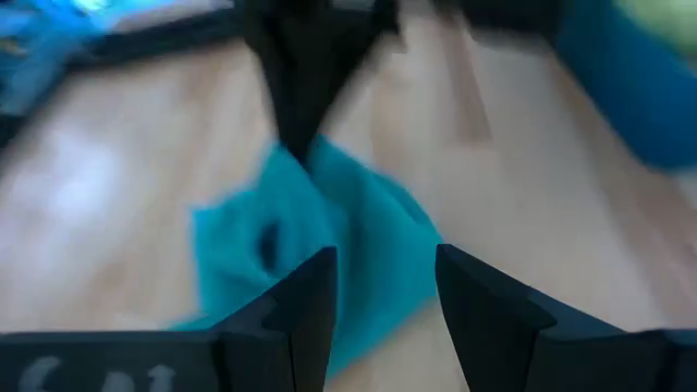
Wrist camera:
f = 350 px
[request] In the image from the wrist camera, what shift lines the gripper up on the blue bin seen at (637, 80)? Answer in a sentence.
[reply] Lining up the fingers on the blue bin means moving them 0.145 metres right and 0.052 metres up.
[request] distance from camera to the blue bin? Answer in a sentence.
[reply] In this image, the depth of the blue bin is roughly 0.189 metres.
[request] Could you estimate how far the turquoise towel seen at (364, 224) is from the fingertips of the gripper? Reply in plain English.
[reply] Straight-line range from the fingertips to the turquoise towel: 0.087 metres.
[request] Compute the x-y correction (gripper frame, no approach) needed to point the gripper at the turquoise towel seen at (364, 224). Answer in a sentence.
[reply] The in-plane displacement from the gripper axis to the turquoise towel seen at (364, 224) amounts to 0.004 metres left and 0.025 metres down.
